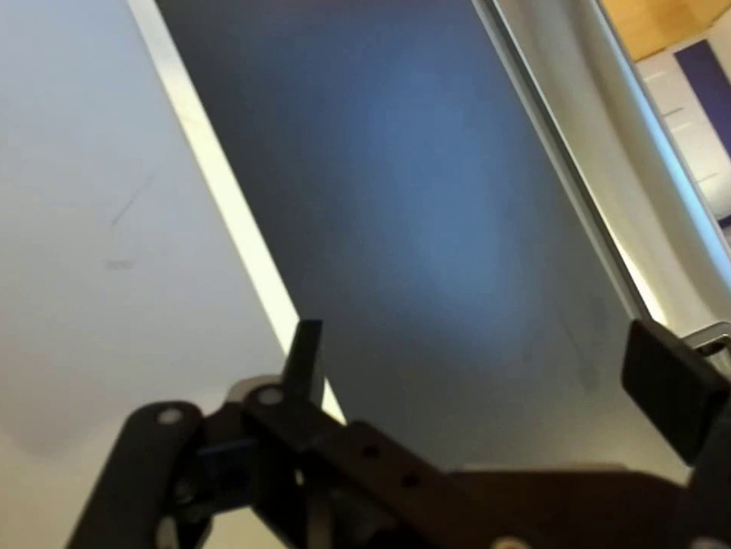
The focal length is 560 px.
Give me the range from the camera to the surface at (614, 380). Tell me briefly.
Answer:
Relative to the camera, the surface at (614, 380) sits at a depth of 38.6 cm.
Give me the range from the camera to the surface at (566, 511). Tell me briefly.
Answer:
Relative to the camera, the surface at (566, 511) sits at a depth of 8.7 cm.
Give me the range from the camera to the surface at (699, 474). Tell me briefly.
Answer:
Relative to the camera, the surface at (699, 474) sits at a depth of 8.6 cm.
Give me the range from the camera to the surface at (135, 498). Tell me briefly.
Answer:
Relative to the camera, the surface at (135, 498) sits at a depth of 8.7 cm.
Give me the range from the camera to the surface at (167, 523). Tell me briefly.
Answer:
Relative to the camera, the surface at (167, 523) sits at a depth of 8.6 cm.
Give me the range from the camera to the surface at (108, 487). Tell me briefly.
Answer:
Relative to the camera, the surface at (108, 487) sits at a depth of 9.0 cm.
